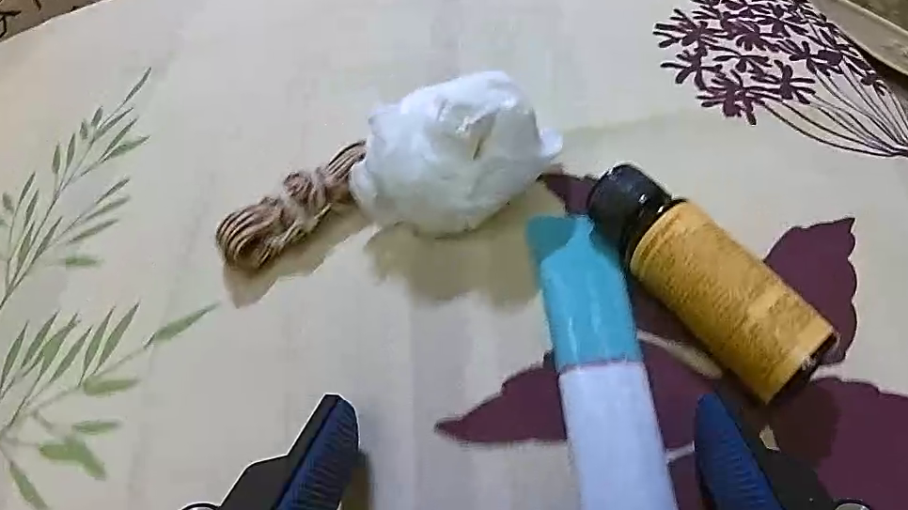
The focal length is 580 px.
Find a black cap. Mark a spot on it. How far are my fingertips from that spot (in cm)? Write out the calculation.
Where the fingertips would meet: at (523, 407), depth ≈ 13.1 cm
Black cap: at (623, 205), depth ≈ 14.2 cm
Forward = object depth - fingertip depth = 14.2 - 13.1 = 1.1 cm
Right of the fingertips ≈ 2.5 cm
Down from the fingertips ≈ -4.8 cm
Total distance = √(forward² + right² + down²) = √(1.1² + 2.5² + (-4.8)²) = 5.5 cm
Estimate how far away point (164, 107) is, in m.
0.20
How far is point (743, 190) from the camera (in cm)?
16.6
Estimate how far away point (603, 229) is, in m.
0.15
